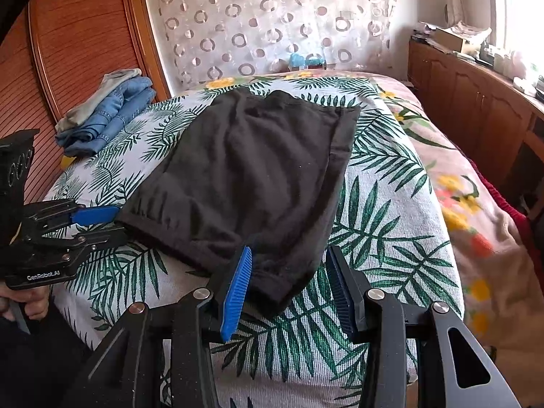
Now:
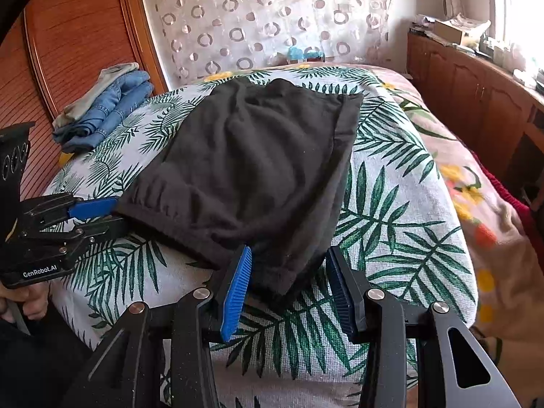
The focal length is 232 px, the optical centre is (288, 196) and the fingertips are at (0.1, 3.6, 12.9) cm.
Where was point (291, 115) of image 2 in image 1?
[290, 128]
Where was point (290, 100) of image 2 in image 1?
[289, 113]
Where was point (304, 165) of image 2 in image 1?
[300, 180]
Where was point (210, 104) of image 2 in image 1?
[210, 115]
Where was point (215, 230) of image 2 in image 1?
[214, 242]
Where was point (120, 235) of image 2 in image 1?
[123, 243]
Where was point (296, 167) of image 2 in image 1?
[292, 182]
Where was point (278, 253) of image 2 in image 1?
[273, 263]
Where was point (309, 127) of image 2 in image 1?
[306, 140]
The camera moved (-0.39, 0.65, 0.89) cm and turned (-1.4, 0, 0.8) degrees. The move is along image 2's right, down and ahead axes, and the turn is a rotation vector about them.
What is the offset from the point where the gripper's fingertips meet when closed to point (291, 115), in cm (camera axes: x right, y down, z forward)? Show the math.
In image 1: (290, 128)
Lens distortion: small
Without the rotation = (290, 128) rotated by (1.4, 0, -0.8) degrees = (289, 122)
Disparity in y = 122 - 115 = 7 px, too small to triangulate
Depth: about 26.0 cm
Right of the camera: about 0.4 cm
Down from the camera: about -9.5 cm
From the fingertips = (right, down, depth) - fingertips = (0.4, -9.5, 26.0) - (0.1, 3.6, 12.9) = (0.3, -13.1, 13.1) cm
Would the fingertips close on that exact spot? no
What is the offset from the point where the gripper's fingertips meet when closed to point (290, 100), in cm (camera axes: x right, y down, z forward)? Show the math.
In image 1: (289, 113)
Lens distortion: small
Without the rotation = (289, 113) rotated by (1.4, 0, -0.8) degrees = (288, 107)
Disparity in y = 107 - 100 = 7 px, too small to triangulate
Depth: about 28.7 cm
Right of the camera: about 0.2 cm
Down from the camera: about -12.6 cm
From the fingertips = (right, down, depth) - fingertips = (0.2, -12.6, 28.7) - (0.1, 3.6, 12.9) = (0.1, -16.2, 15.8) cm
Would the fingertips close on that exact spot? no
